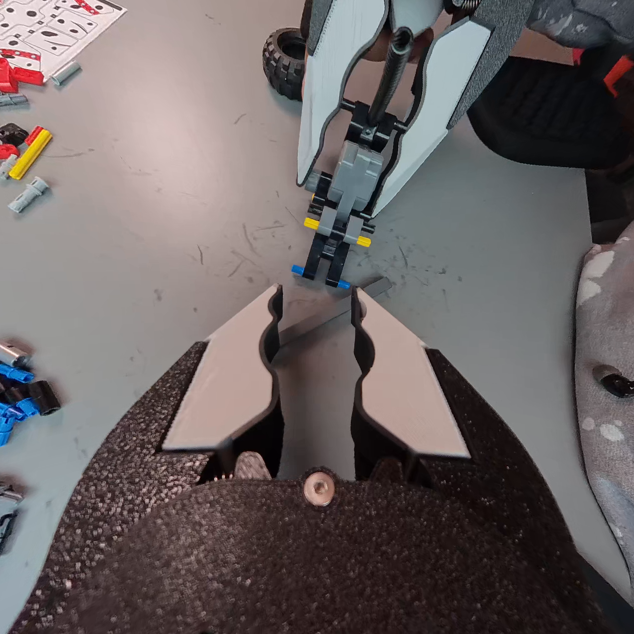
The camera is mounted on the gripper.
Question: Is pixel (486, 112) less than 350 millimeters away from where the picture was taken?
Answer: yes

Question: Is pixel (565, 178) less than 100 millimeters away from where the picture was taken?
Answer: no

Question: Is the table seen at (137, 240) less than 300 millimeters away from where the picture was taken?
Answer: yes

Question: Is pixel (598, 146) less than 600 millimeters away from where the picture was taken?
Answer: yes

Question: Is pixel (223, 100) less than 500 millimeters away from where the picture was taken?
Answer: yes

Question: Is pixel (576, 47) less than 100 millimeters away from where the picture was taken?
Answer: no

